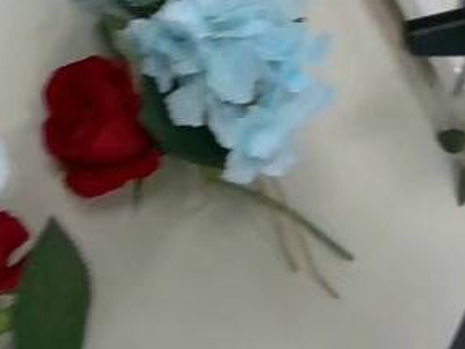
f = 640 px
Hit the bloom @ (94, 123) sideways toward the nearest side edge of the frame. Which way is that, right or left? left
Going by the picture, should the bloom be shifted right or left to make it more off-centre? left
